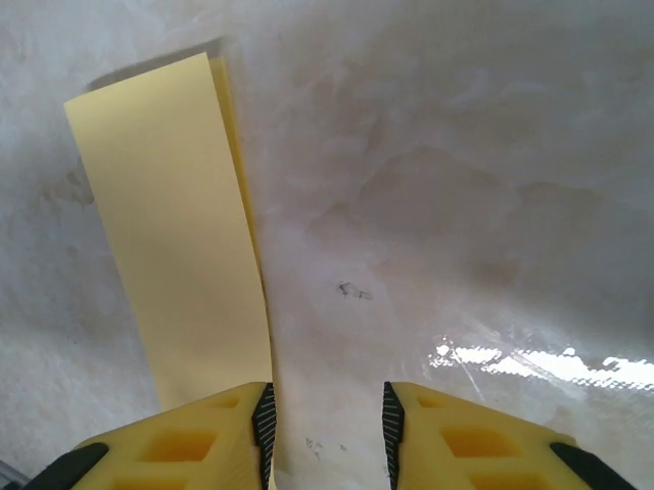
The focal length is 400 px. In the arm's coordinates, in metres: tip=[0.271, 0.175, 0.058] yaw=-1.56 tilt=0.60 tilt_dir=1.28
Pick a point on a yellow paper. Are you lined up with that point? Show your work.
Yellow paper: at (148, 132)
Where the gripper would land, going straight down: (410, 321)
Gap right in the picture ≈ -0.124 m
Gap up in the picture ≈ 0.060 m
Picture right, in the arm's axes = (cos(yaw), sin(yaw)) = (cos(-1.56), sin(-1.56)) = (0.011, -1.000)
Picture up, in the arm's axes = (-sin(yaw), cos(yaw)) = (1.000, 0.011)
Move = gap right × picture right + gap up × picture up = -0.124 × (0.011, -1.000) + 0.060 × (1.000, 0.011) = (0.059, 0.125) m
New position = tip + move = (0.271, 0.175) + (0.059, 0.125) = (0.330, 0.300) m
Length of the move = √(0.059² + 0.125²) = 0.138 m
Lined up (within 0.02 m)? 0.138 ≥ 0.02, so no
